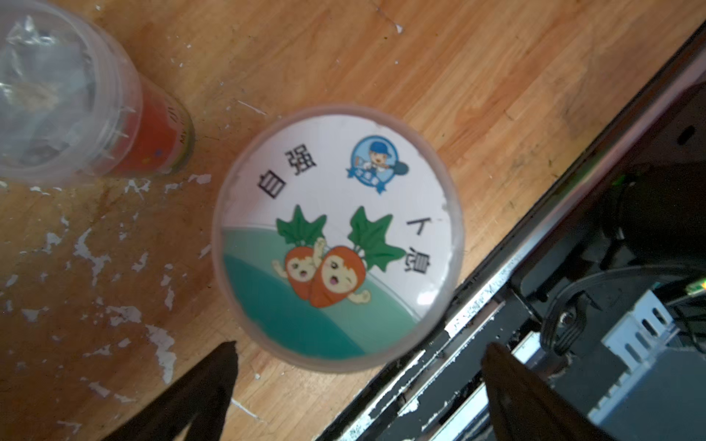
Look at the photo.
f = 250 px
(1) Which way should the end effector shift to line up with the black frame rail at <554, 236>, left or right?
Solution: Right.
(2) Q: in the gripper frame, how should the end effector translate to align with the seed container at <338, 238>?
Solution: Left 0.6 cm, up 4.5 cm.
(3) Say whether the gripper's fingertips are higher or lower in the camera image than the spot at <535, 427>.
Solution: Higher.
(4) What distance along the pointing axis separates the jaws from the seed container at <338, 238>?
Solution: 0.5 cm.
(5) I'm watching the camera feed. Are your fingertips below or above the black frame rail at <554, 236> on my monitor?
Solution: Below.
